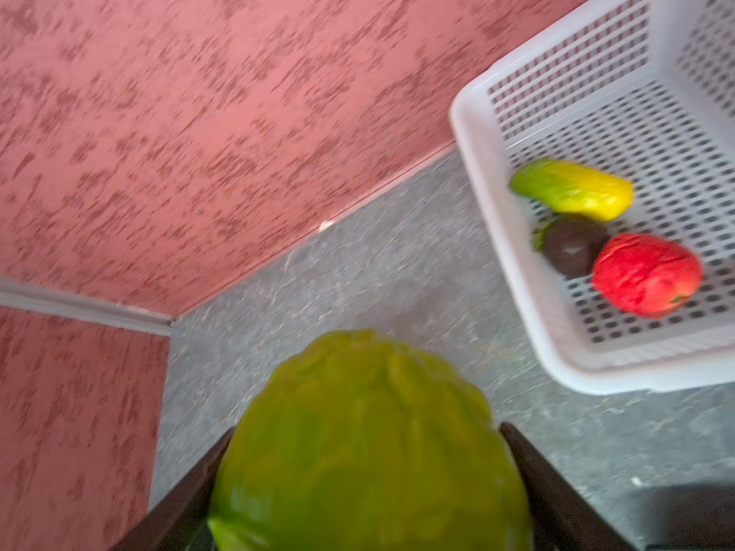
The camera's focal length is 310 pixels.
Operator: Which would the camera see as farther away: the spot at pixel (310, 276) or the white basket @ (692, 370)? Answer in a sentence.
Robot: Checking the spot at pixel (310, 276) against the white basket @ (692, 370), the farther from the camera turns out to be the spot at pixel (310, 276).
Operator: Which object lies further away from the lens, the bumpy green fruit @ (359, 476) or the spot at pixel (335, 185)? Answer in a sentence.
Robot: Checking the bumpy green fruit @ (359, 476) against the spot at pixel (335, 185), the farther from the camera turns out to be the spot at pixel (335, 185).
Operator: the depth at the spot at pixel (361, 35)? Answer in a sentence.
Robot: By my estimate, the spot at pixel (361, 35) is 36.0 cm from the camera.
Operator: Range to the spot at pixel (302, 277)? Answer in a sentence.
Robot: By my estimate, the spot at pixel (302, 277) is 60.7 cm from the camera.
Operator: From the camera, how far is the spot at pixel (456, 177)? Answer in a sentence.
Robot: In this image, the depth of the spot at pixel (456, 177) is roughly 48.1 cm.
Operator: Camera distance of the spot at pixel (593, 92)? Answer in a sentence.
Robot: From where the picture was taken, the spot at pixel (593, 92) is about 38.6 cm away.
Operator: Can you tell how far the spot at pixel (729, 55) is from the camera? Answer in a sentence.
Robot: The spot at pixel (729, 55) appears at a camera distance of 29.4 cm.
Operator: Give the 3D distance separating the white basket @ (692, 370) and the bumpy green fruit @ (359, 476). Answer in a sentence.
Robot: The actual distance between the white basket @ (692, 370) and the bumpy green fruit @ (359, 476) is close to 26.5 cm.
